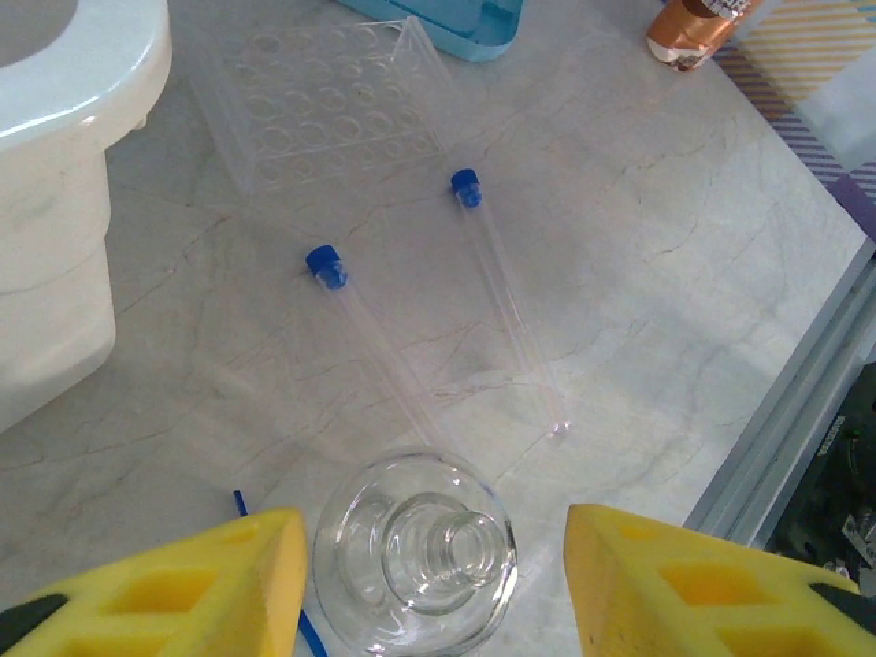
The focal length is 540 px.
To centre the white bin at pixel (55, 205) in the frame, would a right or left pan of the camera help?
a. right
b. left
=> b. left
If this photo were rotated 180 degrees, would the white bin at pixel (55, 205) end up right of centre?
a. no
b. yes
=> b. yes
